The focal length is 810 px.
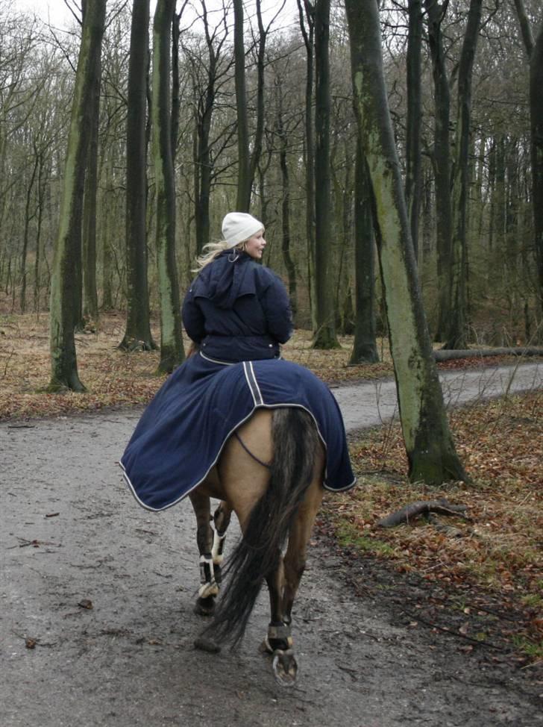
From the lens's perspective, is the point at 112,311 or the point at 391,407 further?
the point at 112,311

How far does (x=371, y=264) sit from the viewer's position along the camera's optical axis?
19312 millimetres

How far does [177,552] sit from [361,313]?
1415 centimetres

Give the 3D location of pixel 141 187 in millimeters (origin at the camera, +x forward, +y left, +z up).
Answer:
(19547, 3135, 4231)

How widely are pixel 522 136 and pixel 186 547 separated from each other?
88.8 feet

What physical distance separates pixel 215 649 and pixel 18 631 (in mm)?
1031

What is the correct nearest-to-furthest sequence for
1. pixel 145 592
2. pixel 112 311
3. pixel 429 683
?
pixel 429 683, pixel 145 592, pixel 112 311

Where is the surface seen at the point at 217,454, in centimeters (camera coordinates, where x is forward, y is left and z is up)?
(391, 26, -44)

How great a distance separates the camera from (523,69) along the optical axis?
25.1 metres

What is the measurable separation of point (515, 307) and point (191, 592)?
25.4 metres

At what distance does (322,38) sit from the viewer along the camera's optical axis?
2130 cm

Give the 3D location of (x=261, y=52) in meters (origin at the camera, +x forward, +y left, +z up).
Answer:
(25.50, 0.32, 9.76)

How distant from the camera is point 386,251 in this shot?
759cm

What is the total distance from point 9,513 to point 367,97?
4924mm

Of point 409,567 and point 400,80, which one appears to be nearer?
point 409,567

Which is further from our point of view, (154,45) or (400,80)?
(400,80)

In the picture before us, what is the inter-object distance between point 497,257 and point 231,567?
27.9 meters

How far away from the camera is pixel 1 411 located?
11.9m

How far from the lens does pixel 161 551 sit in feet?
19.2

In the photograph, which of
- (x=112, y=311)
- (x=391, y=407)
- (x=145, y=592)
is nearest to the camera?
(x=145, y=592)

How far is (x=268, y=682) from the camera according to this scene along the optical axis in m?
3.80

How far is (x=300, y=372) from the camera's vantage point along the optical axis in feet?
13.1

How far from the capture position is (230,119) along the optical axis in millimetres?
36125
